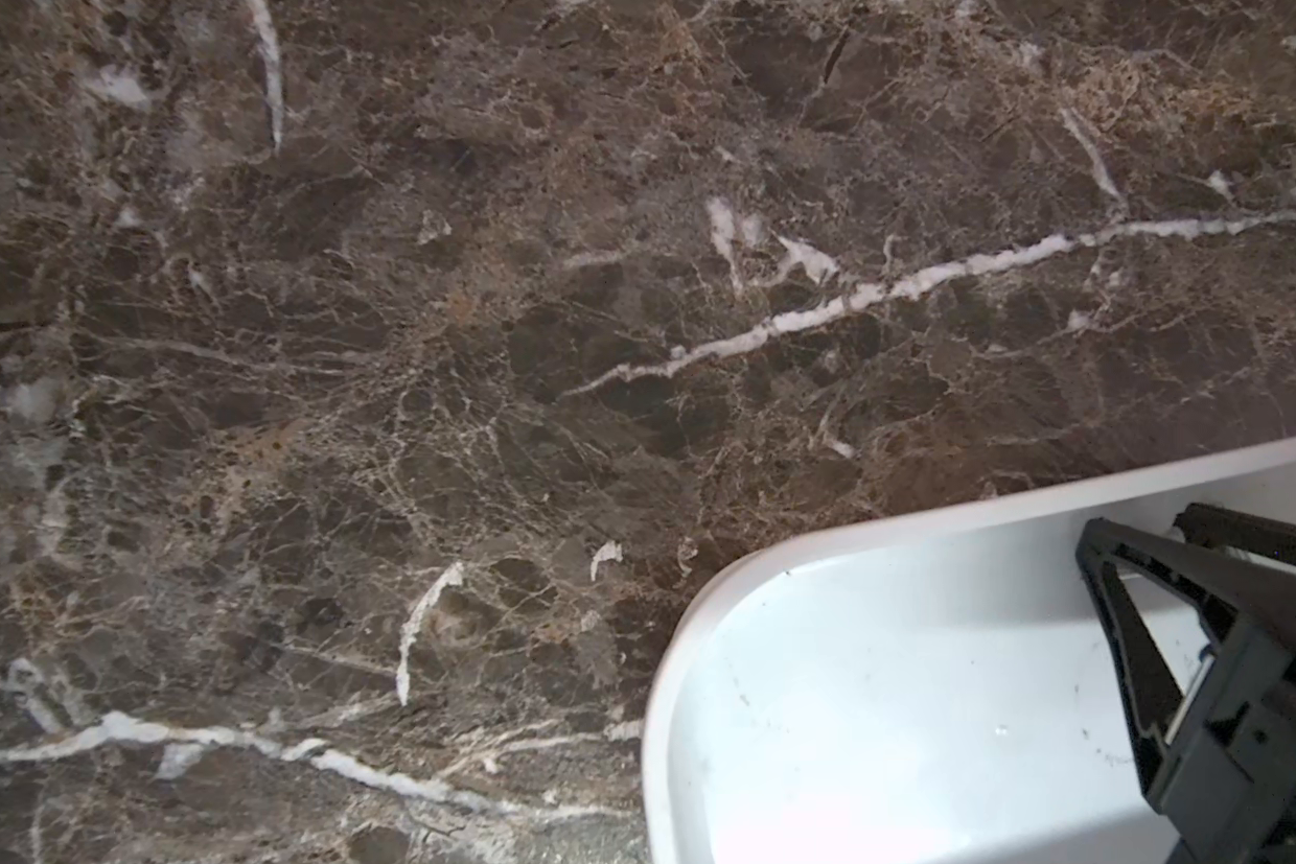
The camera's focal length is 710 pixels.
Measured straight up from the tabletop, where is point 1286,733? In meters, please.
0.11 meters
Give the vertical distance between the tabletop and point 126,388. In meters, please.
0.00 meters
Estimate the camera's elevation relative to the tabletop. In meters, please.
0.22 meters
